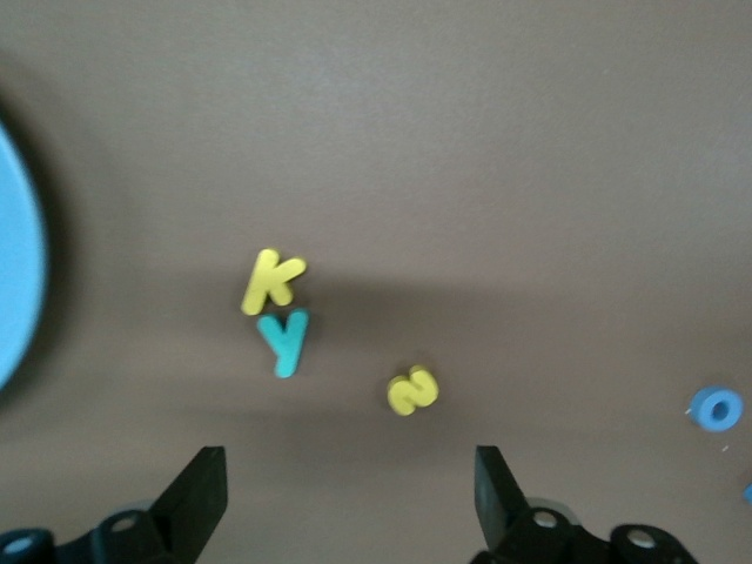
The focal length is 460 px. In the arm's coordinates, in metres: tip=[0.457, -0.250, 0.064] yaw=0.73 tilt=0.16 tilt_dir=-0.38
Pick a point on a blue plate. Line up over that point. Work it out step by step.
Blue plate: pixel (21, 228)
Spot straight below the gripper: (349, 375)
Error right in the image ≈ -0.144 m
Error up in the image ≈ 0.081 m
Image right, in the arm's axes = (cos(yaw), sin(yaw)) = (cos(0.73), sin(0.73)) = (0.745, 0.667)
Image up, in the arm's axes = (-sin(yaw), cos(yaw)) = (-0.667, 0.745)
Move = error right * image right + error up * image up = -0.144 * (0.745, 0.667) + 0.081 * (-0.667, 0.745) = (-0.161, -0.036) m
New position = tip + move = (0.457, -0.250) + (-0.161, -0.036) = (0.296, -0.286) m
Length of the move = sqrt((-0.161)^2 + (-0.036)^2) = 0.165 m
Lined up to begin with (within 0.02 m)? 0.165 >= 0.02, so no
